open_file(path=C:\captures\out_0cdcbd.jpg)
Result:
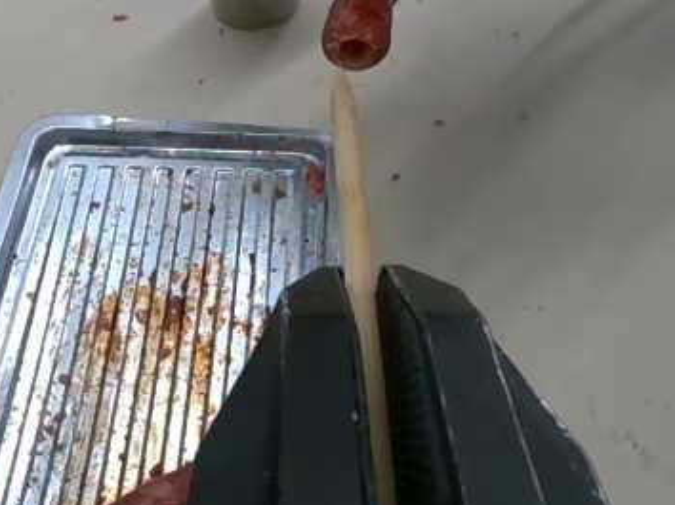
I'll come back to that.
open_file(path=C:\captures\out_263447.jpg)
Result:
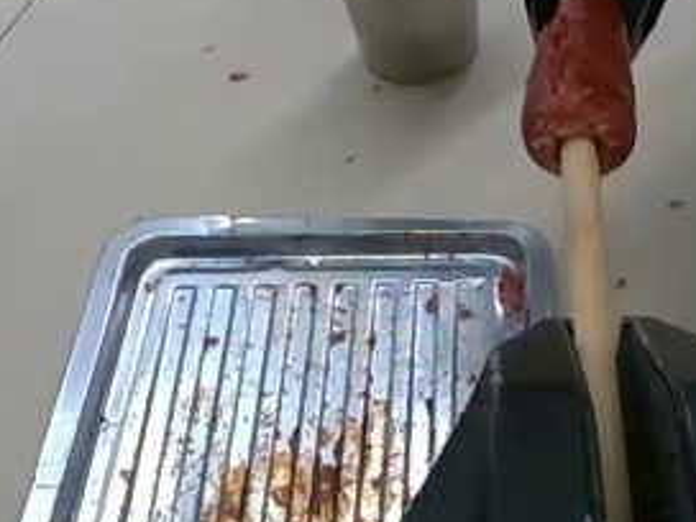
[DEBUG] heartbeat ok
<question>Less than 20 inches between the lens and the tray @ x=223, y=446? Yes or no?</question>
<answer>yes</answer>
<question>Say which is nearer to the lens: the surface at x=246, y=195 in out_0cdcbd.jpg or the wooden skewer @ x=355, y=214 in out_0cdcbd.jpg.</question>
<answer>the wooden skewer @ x=355, y=214 in out_0cdcbd.jpg</answer>
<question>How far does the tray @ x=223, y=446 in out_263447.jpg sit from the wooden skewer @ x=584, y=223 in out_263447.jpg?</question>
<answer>7.4 inches</answer>
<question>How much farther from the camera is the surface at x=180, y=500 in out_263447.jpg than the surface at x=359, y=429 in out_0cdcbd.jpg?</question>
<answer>8.4 inches</answer>
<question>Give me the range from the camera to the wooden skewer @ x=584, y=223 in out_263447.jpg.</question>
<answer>4.7 inches</answer>
